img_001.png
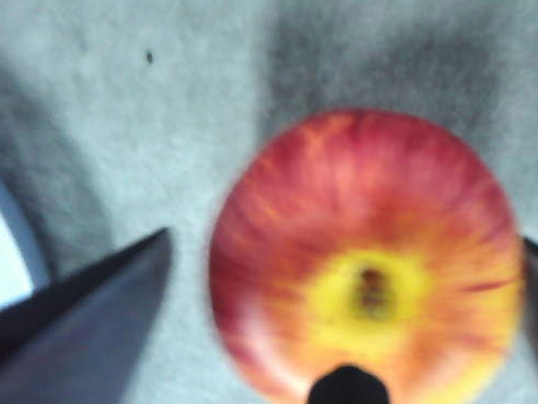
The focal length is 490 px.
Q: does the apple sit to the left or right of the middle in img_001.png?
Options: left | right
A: right
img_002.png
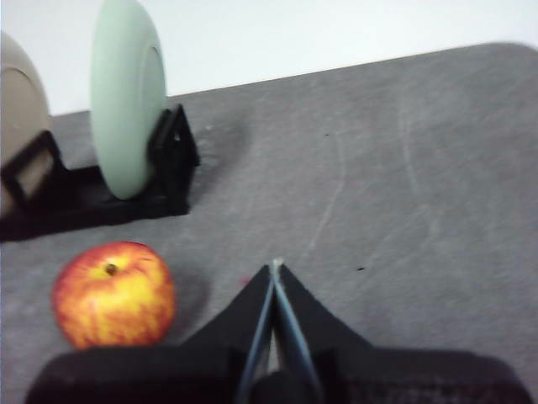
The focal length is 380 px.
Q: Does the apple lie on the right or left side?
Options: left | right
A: left
